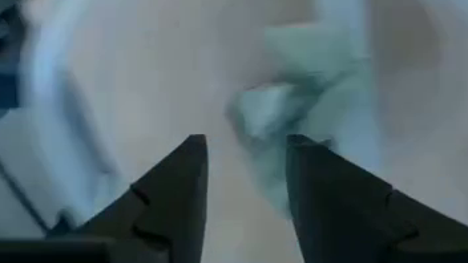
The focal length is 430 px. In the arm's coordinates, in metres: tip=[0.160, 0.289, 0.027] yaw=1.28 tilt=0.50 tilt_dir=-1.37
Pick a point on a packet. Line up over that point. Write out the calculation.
Packet: at (299, 102)
Going straight down, the gripper lands at: (279, 92)
Gap right in the picture ~ 0.006 m
Gap up in the picture ~ -0.003 m
Picture right, in the arm's axes = (cos(yaw), sin(yaw)) = (cos(1.28), sin(1.28)) = (0.287, 0.958)
Picture up, in the arm's axes = (-sin(yaw), cos(yaw)) = (-0.958, 0.287)
Move = gap right * picture right + gap up * picture up = 0.006 * (0.287, 0.958) + (-0.003) * (-0.958, 0.287) = (0.005, 0.005) m
Target = tip + move = (0.160, 0.289) + (0.005, 0.005) = (0.165, 0.294) m
Distance to move = sqrt(0.005**2 + 0.005**2) = 0.007 m
Lined up before moving (within 0.02 m)? 0.007 < 0.02, so yes
